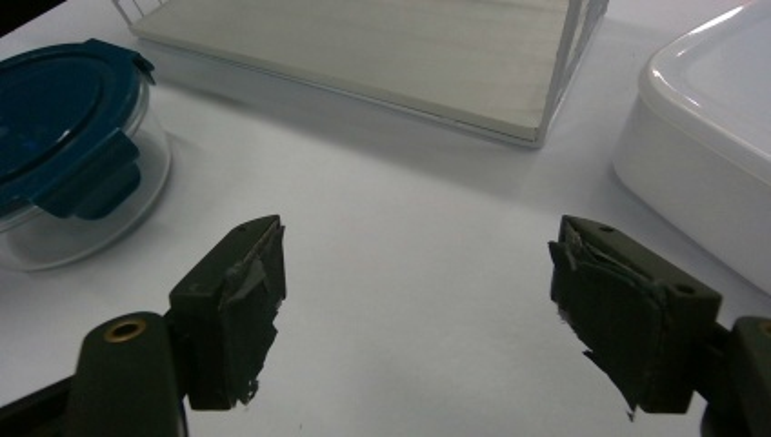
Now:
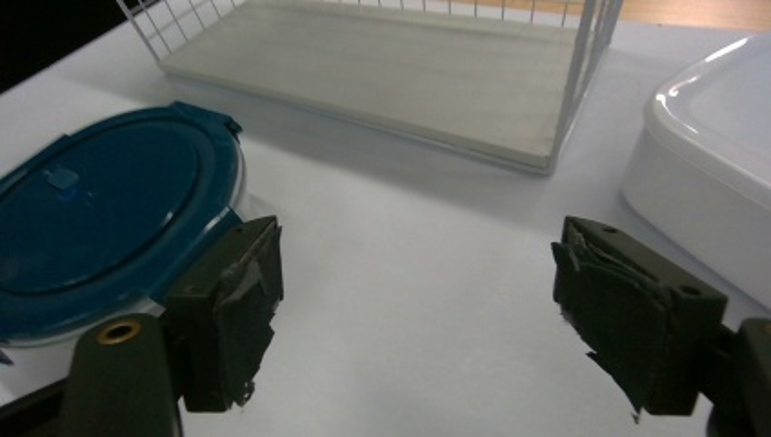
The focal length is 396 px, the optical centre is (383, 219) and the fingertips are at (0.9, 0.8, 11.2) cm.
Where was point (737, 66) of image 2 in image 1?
[733, 35]
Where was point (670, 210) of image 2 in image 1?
[662, 185]
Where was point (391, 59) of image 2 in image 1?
[377, 26]
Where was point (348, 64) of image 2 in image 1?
[331, 31]
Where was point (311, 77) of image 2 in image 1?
[292, 44]
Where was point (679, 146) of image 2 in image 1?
[675, 117]
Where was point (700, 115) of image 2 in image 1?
[698, 85]
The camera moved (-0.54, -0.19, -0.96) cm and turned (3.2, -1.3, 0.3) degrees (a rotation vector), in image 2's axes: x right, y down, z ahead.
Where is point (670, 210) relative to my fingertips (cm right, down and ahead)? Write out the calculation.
In image 1: (662, 185)
Lens distortion: small
Without the rotation = (662, 185) rotated by (-3.2, 1.3, -0.3) degrees = (675, 205)
Disparity in x = 675 - 670 = 5 px, too small to triangulate
Depth by eye: about 19.2 cm
Right of the camera = (x - centre x) * depth / focal length = (670 - 383) * 19.2 / 396 = 13.9 cm
Down from the camera = (y - centre y) * depth / focal length = (210 - 219) * 19.2 / 396 = -0.4 cm
From the fingertips = (right, down, depth) - fingertips = (13.9, -0.4, 19.2) - (0.9, 0.8, 11.2) = (13.0, -1.2, 8.0) cm
Between the fingers? no
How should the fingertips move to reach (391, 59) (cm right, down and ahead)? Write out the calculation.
In image 1: (377, 26)
Lens distortion: small
Without the rotation = (377, 26) rotated by (-3.2, 1.3, -0.3) degrees = (385, 53)
Disparity in x = 385 - 391 = -6 px, too small to triangulate
Depth by eye: about 33.0 cm
Right of the camera = (x - centre x) * depth / focal length = (391 - 383) * 33.0 / 396 = 0.7 cm
Down from the camera = (y - centre y) * depth / focal length = (59 - 219) * 33.0 / 396 = -13.3 cm
From the fingertips = (right, down, depth) - fingertips = (0.7, -13.3, 33.0) - (0.9, 0.8, 11.2) = (-0.2, -14.1, 21.8) cm
Between the fingers? no
